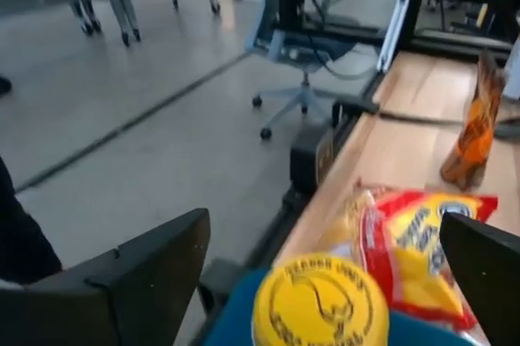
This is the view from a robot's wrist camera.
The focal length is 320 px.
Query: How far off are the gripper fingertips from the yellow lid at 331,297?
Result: 0.9 in
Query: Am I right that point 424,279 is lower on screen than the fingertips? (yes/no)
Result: Yes
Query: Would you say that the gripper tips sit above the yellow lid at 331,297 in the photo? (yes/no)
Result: Yes
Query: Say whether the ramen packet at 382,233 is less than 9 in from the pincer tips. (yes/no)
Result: Yes
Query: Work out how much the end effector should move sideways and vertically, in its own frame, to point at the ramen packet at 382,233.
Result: Right 1.7 in, down 2.1 in
